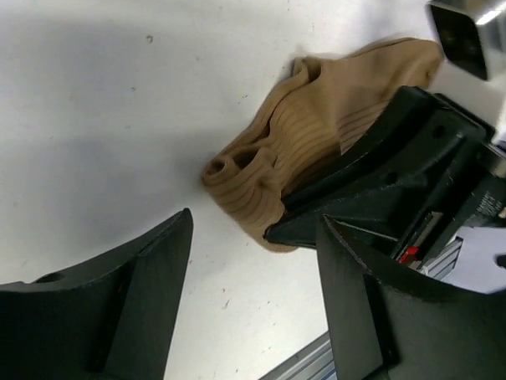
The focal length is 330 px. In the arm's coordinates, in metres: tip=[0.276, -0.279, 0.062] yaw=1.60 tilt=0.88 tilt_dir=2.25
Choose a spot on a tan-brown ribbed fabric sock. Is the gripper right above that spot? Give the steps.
Tan-brown ribbed fabric sock: pixel (314, 114)
Spot straight below the gripper: (192, 186)
Error right in the image ≈ 0.081 m
Error up in the image ≈ 0.033 m
Image right, in the arm's axes = (cos(yaw), sin(yaw)) = (cos(1.60), sin(1.60)) = (-0.029, 1.000)
Image up, in the arm's axes = (-sin(yaw), cos(yaw)) = (-1.000, -0.029)
Move = error right × image right + error up × image up = 0.081 × (-0.029, 1.000) + 0.033 × (-1.000, -0.029) = (-0.035, 0.080) m
New position = tip + move = (0.276, -0.279) + (-0.035, 0.080) = (0.241, -0.199) m
Distance to move = √((-0.035)² + 0.080²) = 0.087 m
Lined up (within 0.02 m)? 0.087 ≥ 0.02, so no
